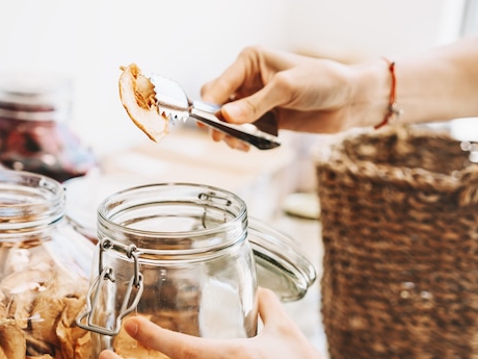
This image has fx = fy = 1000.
**Please tell me how long the wire bail clasp located at x=111, y=277 is. Measure in millimetres.**
60 millimetres

**What's the actual width across the wire bail clasp located at x=111, y=277 (millimetres)?**
32 millimetres

**checking depth order, the wire bail clasp located at x=111, y=277 or the metal tongs located at x=209, y=117 nearer the camera?**
the wire bail clasp

